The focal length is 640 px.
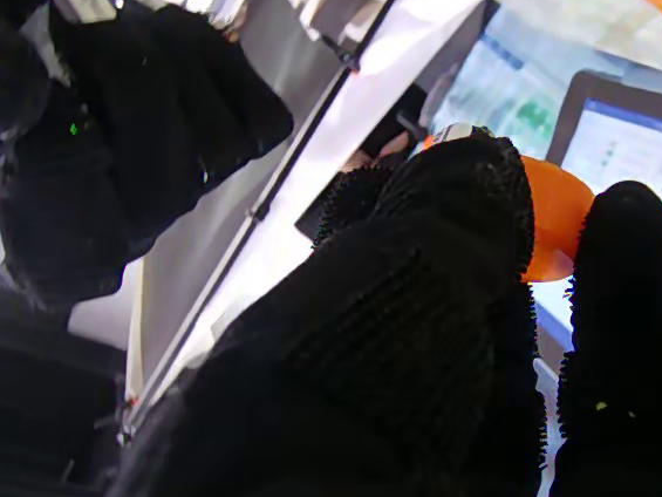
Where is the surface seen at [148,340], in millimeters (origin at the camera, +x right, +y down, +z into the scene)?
(-461, 243, 1779)

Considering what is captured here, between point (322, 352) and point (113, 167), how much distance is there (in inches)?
4.14

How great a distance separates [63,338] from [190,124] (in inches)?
170.68

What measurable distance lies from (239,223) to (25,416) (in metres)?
3.082

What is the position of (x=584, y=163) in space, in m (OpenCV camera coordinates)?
(0.335, -0.115, 0.813)

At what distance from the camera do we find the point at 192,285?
1.678 m

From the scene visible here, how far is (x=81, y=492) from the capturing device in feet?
11.022

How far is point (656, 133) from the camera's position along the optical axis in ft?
2.377

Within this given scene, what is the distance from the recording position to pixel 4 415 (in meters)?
4.031

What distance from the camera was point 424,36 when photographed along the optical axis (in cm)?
137.7

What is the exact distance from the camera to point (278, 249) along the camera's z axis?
60.40 inches

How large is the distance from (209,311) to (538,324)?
95.7cm

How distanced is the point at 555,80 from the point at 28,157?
0.914 m

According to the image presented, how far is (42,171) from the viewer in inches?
5.62

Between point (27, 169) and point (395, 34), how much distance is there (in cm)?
134.9

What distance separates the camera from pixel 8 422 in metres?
4.036

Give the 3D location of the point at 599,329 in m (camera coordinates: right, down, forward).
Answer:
(0.052, 0.015, 0.116)

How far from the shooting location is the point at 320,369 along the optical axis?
0.062 metres
